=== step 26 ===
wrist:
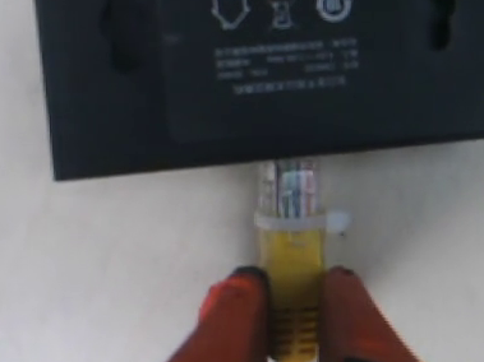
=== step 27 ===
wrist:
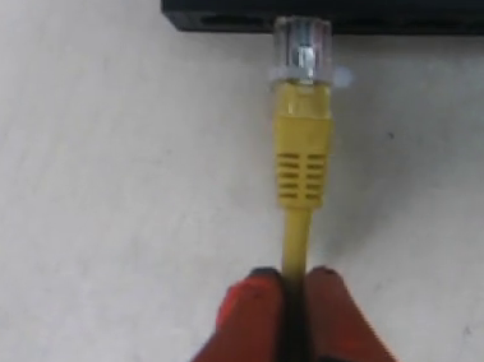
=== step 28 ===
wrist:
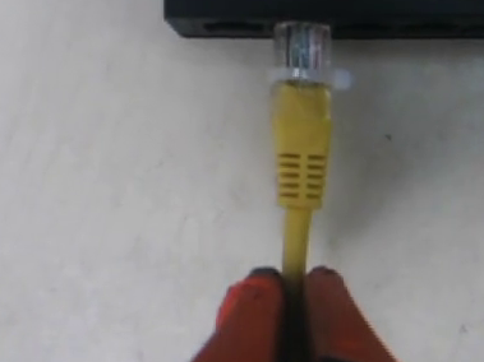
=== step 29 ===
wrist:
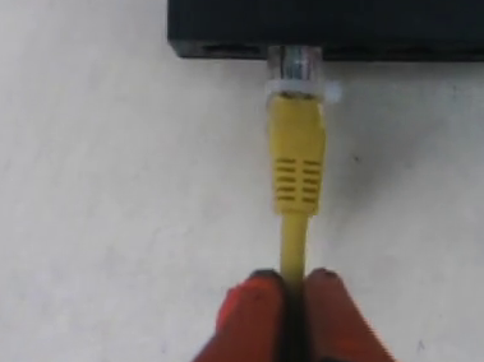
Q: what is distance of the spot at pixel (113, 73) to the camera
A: 15 centimetres
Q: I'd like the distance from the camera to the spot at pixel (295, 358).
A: 11 centimetres
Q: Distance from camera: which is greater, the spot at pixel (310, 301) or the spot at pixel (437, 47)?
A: the spot at pixel (437, 47)
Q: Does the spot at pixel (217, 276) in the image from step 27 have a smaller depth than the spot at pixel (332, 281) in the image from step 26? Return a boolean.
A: false
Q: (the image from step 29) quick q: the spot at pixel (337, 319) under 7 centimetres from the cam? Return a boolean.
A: false
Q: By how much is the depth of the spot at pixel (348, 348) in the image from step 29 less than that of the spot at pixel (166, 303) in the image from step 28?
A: 6 centimetres
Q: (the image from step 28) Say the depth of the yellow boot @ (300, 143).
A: 12 centimetres
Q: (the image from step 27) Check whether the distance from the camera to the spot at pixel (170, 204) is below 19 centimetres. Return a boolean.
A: true
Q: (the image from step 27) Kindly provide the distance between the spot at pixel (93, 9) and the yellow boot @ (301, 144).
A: 6 centimetres
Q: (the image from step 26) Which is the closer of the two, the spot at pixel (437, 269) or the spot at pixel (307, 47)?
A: the spot at pixel (307, 47)
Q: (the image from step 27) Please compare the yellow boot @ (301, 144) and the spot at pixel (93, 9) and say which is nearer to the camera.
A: the yellow boot @ (301, 144)
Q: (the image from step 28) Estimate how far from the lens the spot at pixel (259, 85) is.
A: 15 centimetres
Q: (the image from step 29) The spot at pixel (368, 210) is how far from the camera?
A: 15 centimetres
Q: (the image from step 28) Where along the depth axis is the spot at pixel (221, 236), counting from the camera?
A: 15 centimetres
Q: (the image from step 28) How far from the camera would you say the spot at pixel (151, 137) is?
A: 15 centimetres
